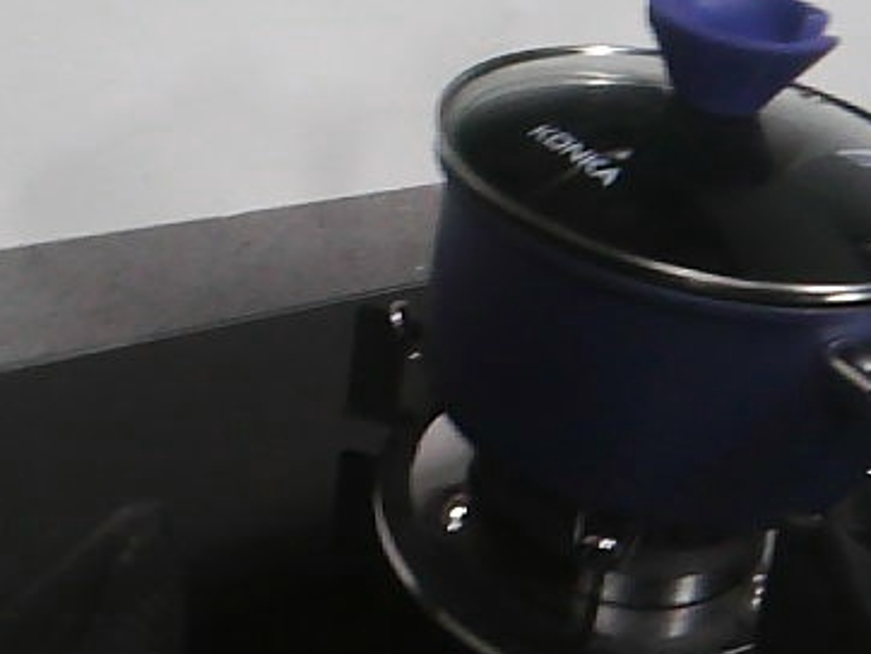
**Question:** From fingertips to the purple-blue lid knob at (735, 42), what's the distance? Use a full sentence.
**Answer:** From the end effector fingertips to the purple-blue lid knob at (735, 42) it is 23.9cm.

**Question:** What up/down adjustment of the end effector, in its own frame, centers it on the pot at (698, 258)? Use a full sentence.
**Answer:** The TCP, moving up or down in the gripper's frame to center on the pot at (698, 258), needs to go 3.4cm down.

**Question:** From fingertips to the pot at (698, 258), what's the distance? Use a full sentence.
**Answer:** From the end effector fingertips to the pot at (698, 258) it is 19.5cm.

